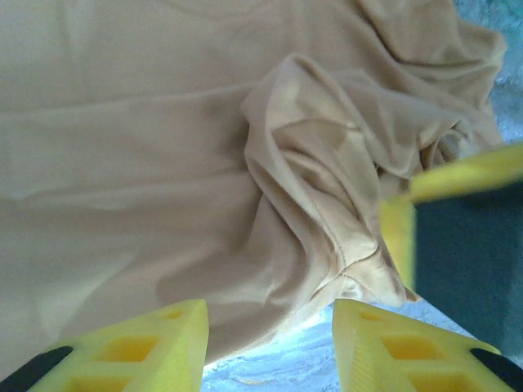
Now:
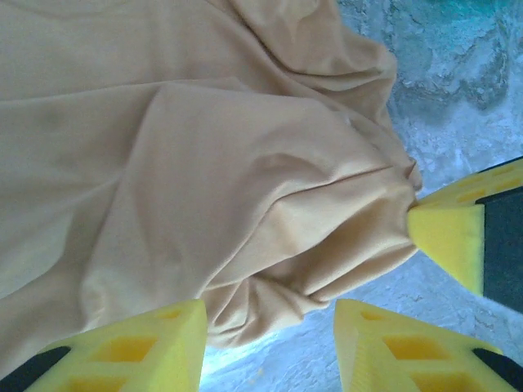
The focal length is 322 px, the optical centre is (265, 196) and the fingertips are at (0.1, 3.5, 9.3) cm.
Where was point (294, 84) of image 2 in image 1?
[403, 73]
